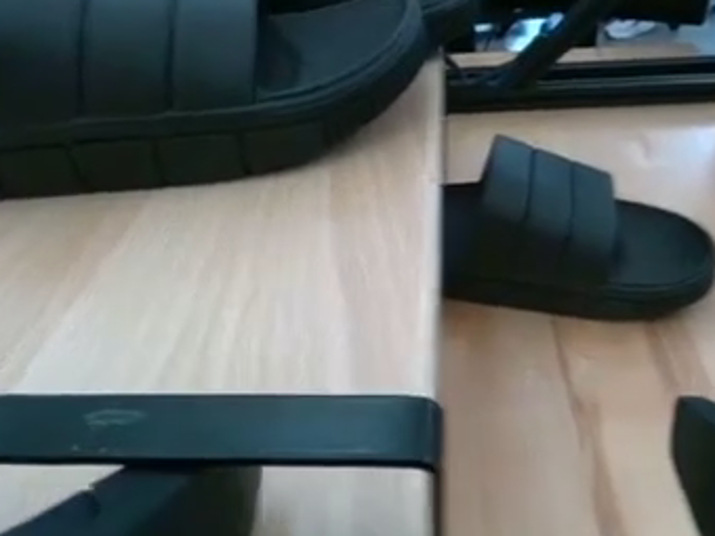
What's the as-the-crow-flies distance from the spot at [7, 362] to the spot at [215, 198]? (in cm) 7.8 centimeters
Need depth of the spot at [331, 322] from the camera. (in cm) 14.7 centimeters
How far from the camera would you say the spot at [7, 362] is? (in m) 0.148 meters
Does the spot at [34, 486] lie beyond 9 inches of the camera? no
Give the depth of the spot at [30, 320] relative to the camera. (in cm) 16.1 centimeters
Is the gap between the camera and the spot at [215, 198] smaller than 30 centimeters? yes
